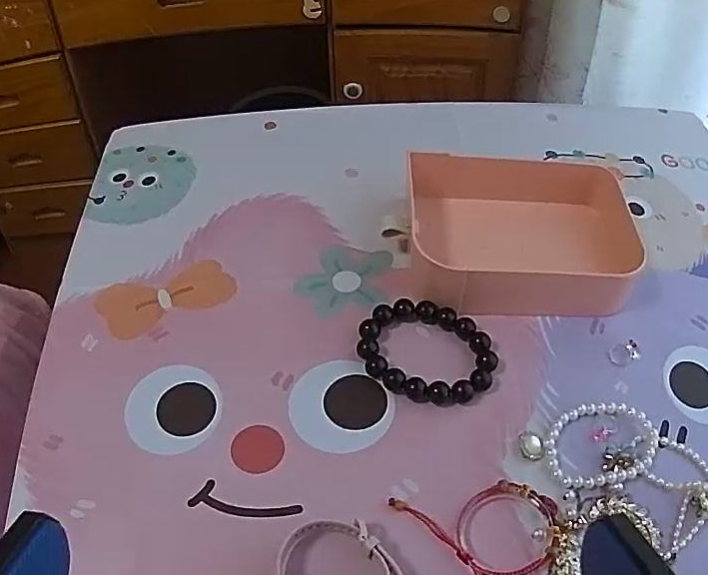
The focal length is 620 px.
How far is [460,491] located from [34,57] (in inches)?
47.70

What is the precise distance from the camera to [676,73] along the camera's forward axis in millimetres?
714

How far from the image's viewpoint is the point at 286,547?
1.205ft

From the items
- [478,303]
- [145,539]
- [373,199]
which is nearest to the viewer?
[145,539]

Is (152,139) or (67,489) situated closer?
(67,489)

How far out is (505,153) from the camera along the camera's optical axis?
2.083ft

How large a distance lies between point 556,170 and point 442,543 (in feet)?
1.158

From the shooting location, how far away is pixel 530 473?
40.1 cm

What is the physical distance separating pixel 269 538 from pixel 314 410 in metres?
0.101

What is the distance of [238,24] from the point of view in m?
1.098

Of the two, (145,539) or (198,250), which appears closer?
(145,539)

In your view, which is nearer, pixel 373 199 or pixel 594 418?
pixel 594 418

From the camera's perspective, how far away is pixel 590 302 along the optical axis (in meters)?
0.476

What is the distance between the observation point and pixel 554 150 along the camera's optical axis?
0.641 metres

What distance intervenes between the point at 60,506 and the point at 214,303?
20.8 centimetres

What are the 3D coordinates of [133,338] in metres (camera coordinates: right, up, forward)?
(-0.180, -0.040, 0.479)

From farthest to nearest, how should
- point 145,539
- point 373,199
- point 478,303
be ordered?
point 373,199 → point 478,303 → point 145,539

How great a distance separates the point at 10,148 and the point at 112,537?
1237 millimetres

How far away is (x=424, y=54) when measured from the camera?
45.61 inches

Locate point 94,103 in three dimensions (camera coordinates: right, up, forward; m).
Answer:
(-0.581, 0.426, 1.264)

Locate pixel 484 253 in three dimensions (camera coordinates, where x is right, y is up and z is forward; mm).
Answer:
(115, 31, 535)

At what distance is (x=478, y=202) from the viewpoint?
57.9 centimetres

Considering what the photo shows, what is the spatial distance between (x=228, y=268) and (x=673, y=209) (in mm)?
454
